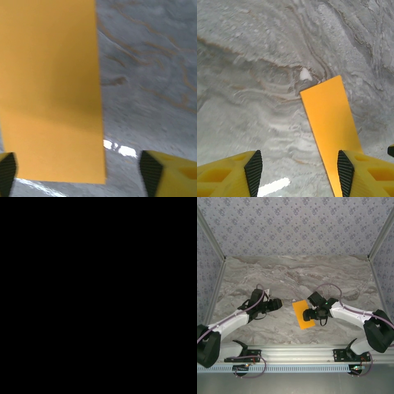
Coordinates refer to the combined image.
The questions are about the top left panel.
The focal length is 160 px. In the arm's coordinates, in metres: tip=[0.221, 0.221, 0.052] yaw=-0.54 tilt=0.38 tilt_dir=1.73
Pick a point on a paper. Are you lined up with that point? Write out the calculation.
Paper: at (44, 81)
Where the gripper would land: (89, 133)
Error right in the picture ≈ -0.037 m
Error up in the picture ≈ 0.043 m
Picture right, in the arm's axes = (cos(yaw), sin(yaw)) = (cos(-0.54), sin(-0.54)) = (0.858, -0.514)
Picture up, in the arm's axes = (-sin(yaw), cos(yaw)) = (0.514, 0.858)
Move = error right · picture right + error up · picture up = -0.037 · (0.858, -0.514) + 0.043 · (0.514, 0.858) = (-0.010, 0.056) m
Target = tip + move = (0.221, 0.221) + (-0.010, 0.056) = (0.211, 0.277) m
Distance to move = √((-0.010)² + 0.056²) = 0.057 m
Lined up (within 0.02 m)? 0.057 ≥ 0.02, so no
